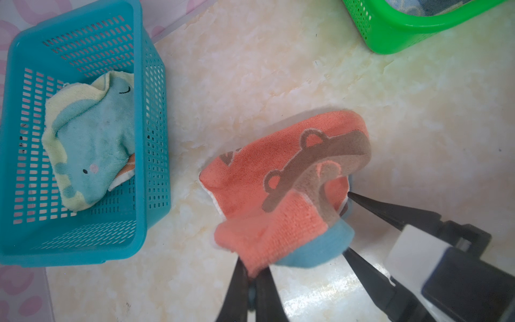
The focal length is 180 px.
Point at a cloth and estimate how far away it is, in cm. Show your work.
Location: (88, 134)
Edges: (87, 84), (89, 206)
Apparent size = √((89 − 87)² + (206 − 84)²) = 122 px
Actual size ≈ 21.1 cm
Distance = focal length × actual size ÷ apparent size = 180 × 21.1 ÷ 122 = 31.1 cm
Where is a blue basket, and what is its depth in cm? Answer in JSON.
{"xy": [94, 40], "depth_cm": 31.8}
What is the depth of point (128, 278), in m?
0.328
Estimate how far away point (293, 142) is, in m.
0.270
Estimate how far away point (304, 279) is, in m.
0.270
